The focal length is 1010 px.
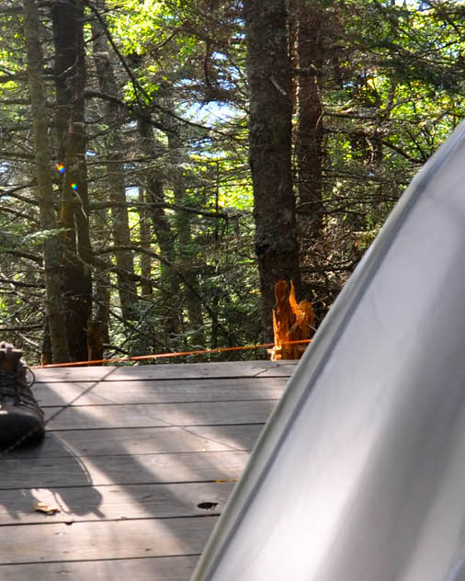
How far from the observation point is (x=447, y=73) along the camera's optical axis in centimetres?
740

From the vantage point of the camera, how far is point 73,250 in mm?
9802

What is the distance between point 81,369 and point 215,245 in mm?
5104

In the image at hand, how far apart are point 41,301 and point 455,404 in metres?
9.79

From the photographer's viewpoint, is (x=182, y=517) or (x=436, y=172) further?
(x=182, y=517)

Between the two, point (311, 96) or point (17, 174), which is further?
point (17, 174)

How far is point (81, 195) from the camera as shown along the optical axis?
1008 centimetres

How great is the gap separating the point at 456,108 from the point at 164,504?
21.3ft

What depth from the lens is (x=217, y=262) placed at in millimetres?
9868

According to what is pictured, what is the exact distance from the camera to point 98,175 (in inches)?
423

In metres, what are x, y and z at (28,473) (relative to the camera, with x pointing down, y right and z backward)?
(0.67, -0.75, -3.65)

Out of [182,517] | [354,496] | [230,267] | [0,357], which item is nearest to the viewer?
[354,496]

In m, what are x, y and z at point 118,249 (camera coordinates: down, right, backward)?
(-0.41, -1.14, -10.06)

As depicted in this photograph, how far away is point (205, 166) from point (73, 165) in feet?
4.83

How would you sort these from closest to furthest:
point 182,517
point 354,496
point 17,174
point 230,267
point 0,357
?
point 354,496 < point 182,517 < point 0,357 < point 230,267 < point 17,174

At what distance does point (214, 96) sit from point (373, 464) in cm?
858

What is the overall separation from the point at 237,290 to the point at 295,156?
1.45 metres

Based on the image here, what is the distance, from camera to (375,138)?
9.46m

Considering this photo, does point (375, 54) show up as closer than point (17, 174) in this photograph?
Yes

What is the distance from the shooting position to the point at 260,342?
8.52 m

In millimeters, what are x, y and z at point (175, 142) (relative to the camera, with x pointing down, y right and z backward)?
(-1627, -630, -11218)

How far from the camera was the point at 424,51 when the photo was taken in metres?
7.91

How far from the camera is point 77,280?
996cm
